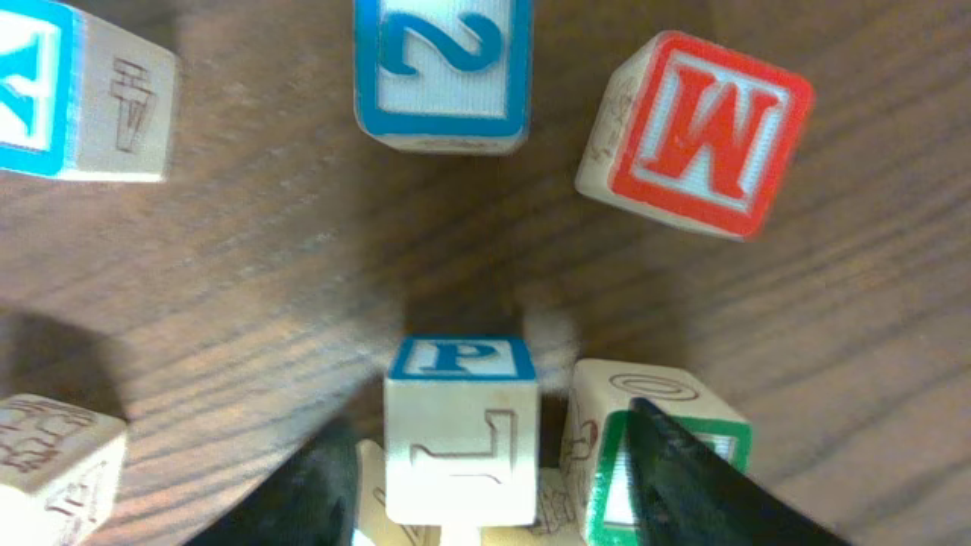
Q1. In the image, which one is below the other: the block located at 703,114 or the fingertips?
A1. the fingertips

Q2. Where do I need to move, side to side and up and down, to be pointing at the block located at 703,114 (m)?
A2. right 0.040 m, up 0.060 m

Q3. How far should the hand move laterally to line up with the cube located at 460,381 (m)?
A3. left 0.004 m

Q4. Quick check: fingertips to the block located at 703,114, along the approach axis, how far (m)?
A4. around 0.019 m

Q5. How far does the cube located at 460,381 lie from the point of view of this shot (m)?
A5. around 0.092 m

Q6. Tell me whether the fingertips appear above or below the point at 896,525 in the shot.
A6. above

